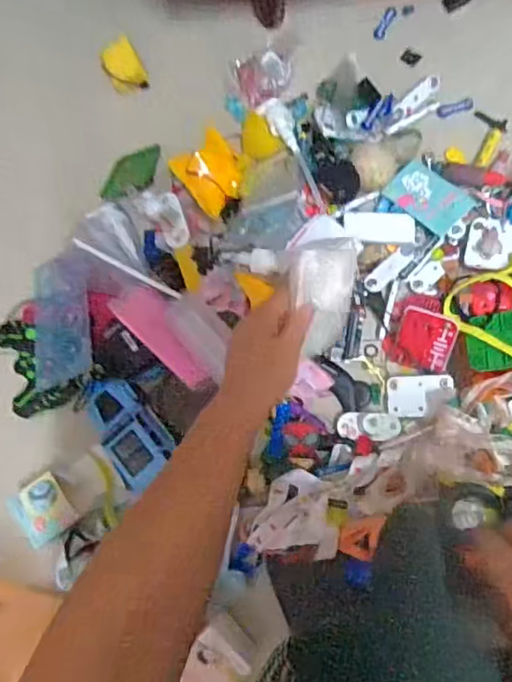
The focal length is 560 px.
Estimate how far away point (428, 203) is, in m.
0.645
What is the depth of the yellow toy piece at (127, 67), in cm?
74.6
